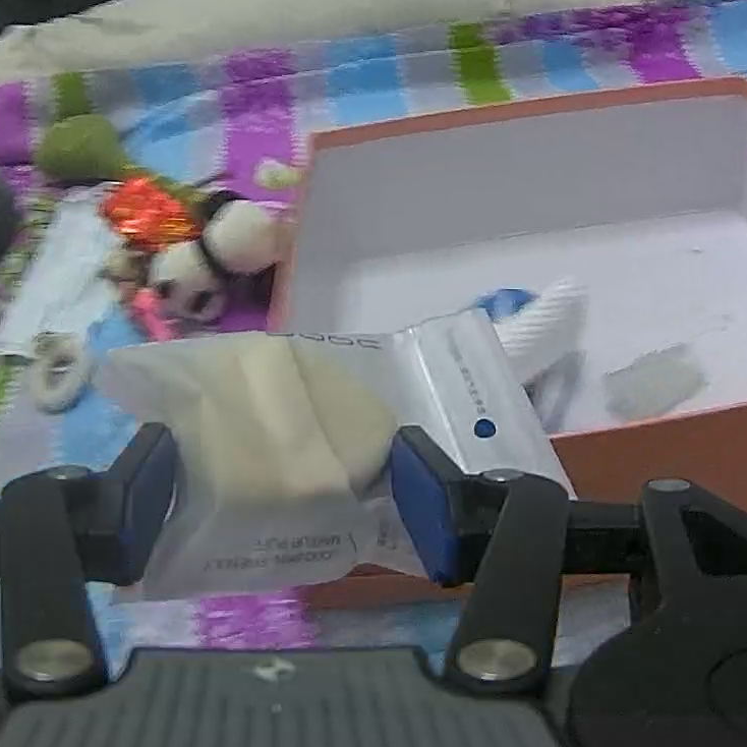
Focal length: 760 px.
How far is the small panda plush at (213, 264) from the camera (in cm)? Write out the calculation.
Actual span ≈ 10.4 cm
Opposite edges: (197, 321), (234, 193)
Apparent span = √((234 - 197)² + (321 - 193)²) = 133 px
Depth = focal length · actual span / apparent span = 760 · 10.4 / 133 = 59.4 cm
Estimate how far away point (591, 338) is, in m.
0.471
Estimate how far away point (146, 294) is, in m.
0.590
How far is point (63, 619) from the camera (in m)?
0.063
